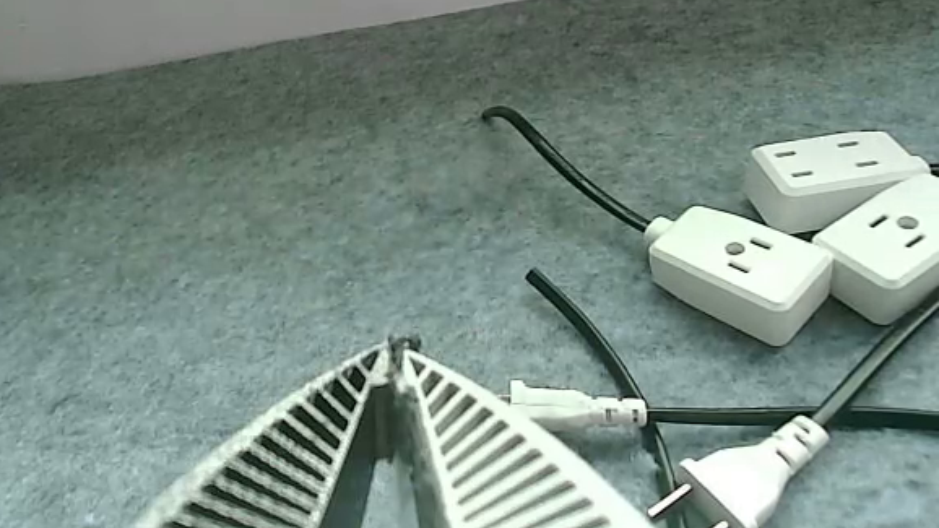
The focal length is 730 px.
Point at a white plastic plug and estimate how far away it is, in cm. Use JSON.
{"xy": [749, 275], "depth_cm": 22.2}
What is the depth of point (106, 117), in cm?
45.8
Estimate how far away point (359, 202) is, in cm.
33.1
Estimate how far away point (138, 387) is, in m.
0.280
